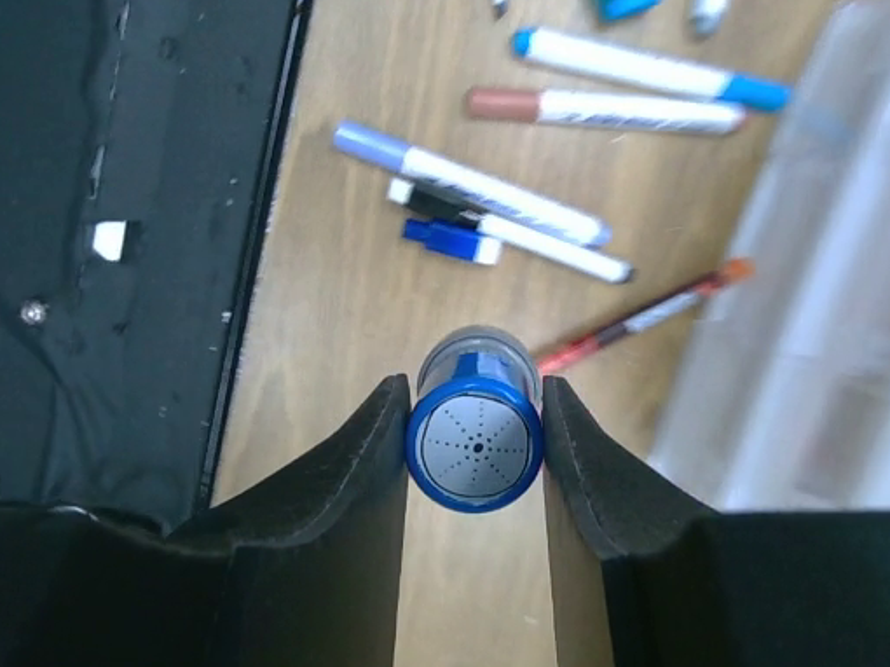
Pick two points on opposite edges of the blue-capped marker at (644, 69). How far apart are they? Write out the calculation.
Real size ≈ 12.4 cm
Opposite edges: (513, 39), (785, 102)
Size in pixels = √((785 − 513)² + (102 − 39)²) = 279 px
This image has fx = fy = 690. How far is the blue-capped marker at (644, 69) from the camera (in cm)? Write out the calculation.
Distance from the camera = focal length × real size / size in pixels = 690 × 12.4 / 279 = 30.7 cm
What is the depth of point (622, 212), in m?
0.31
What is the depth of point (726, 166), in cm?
31.1
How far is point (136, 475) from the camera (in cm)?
29.7
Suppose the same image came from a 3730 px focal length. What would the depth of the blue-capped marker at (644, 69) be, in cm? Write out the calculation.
Distance from the camera = focal length × real size / size in pixels = 3730 × 12.4 / 279 = 165.8 cm
